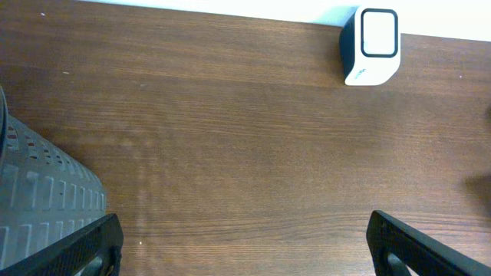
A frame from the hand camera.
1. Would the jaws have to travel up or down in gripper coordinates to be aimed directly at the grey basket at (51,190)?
Move the gripper down.
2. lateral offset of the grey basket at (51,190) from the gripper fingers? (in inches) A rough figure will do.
About 6 in to the left.
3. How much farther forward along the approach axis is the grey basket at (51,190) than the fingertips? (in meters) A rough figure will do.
The grey basket at (51,190): 0.09 m.
